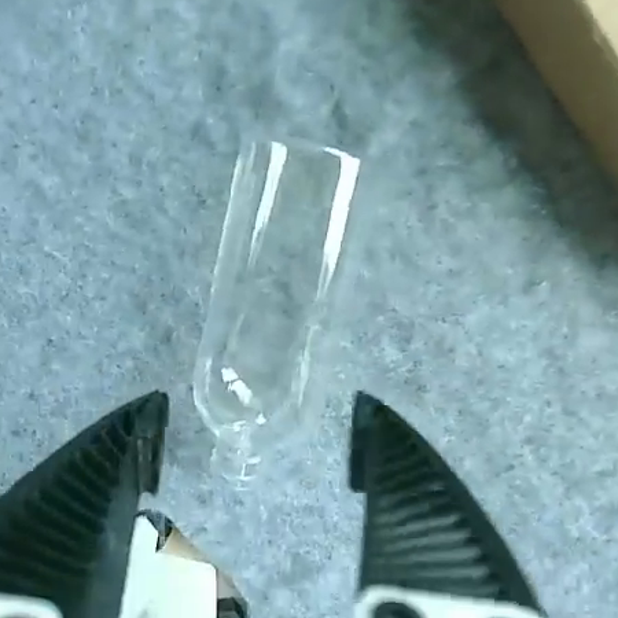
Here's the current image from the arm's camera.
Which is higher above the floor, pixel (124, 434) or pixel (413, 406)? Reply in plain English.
It's pixel (124, 434).
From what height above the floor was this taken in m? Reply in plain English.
The camera is at 0.20 meters.
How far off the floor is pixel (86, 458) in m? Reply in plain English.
Its height is 0.11 meters.
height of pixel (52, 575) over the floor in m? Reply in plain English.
It's 0.13 meters up.
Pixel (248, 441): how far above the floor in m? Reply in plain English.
It's 0.00 meters up.
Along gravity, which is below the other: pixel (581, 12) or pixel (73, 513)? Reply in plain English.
It's pixel (581, 12).
